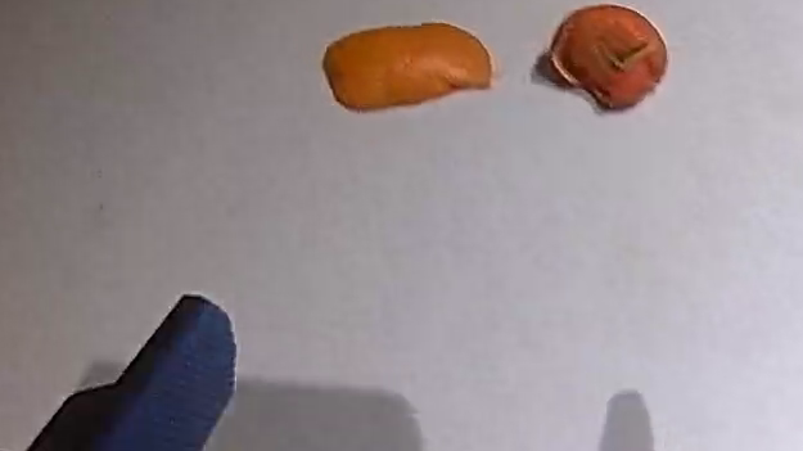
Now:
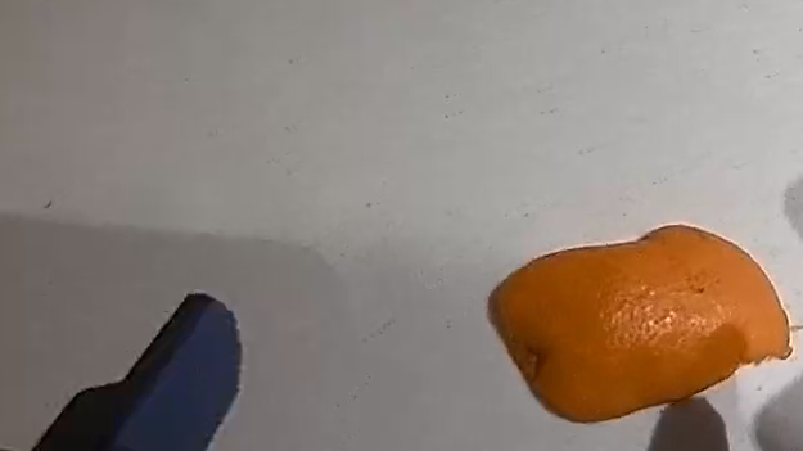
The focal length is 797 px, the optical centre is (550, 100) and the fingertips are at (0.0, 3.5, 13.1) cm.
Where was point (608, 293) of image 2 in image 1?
[386, 51]
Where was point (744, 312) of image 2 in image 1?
[462, 62]
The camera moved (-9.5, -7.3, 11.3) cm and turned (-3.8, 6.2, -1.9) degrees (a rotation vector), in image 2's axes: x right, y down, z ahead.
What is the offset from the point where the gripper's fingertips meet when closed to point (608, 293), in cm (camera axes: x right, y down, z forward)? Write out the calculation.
Same point in image 1: (386, 51)
Lens distortion: small
Without the rotation = (386, 51) rotated by (3.8, -6.2, 1.9) degrees = (295, -12)
Disparity in x = 295 - 608 = -313 px
Pixels from centre = 295 - 550 = -255 px
Depth = (focal length * move right - pixels from centre * move ahead) / disparity = (797 * (-9.5) - (-255) * 11.3) / (-313) = (-7571.5 - (-2881.5)) / (-313) = -4690 / (-313) = 15.0 cm
Right of the camera = (x - centre x) * depth / focal length = (608 - 550) * 15.0 / 797 = 1.1 cm
Down from the camera = (y - centre y) * depth / focal length = (293 - 100) * 15.0 / 797 = 3.6 cm
From the fingertips = (right, down, depth) - fingertips = (1.1, 3.6, 15.0) - (0.0, 3.5, 13.1) = (1.1, 0.1, 1.9) cm
Is that point where the fingertips would close? no
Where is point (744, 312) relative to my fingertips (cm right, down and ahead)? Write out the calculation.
Same point in image 1: (462, 62)
Lens distortion: small
Without the rotation = (462, 62) rotated by (3.8, -6.2, 1.9) degrees = (375, 3)
Disparity in x = 375 - 744 = -369 px
Pixels from centre = 375 - 550 = -175 px
Depth = (focal length * move right - pixels from centre * move ahead) / disparity = (797 * (-9.5) - (-175) * 11.3) / (-369) = (-7571.5 - (-1977.5)) / (-369) = -5594 / (-369) = 15.2 cm
Right of the camera ~ 3.9 cm
Down from the camera ~ 4.2 cm
From the fingertips = (right, down, depth) - fingertips = (3.9, 4.2, 15.2) - (0.0, 3.5, 13.1) = (3.9, 0.7, 2.1) cm
Is that point where the fingertips would close? no
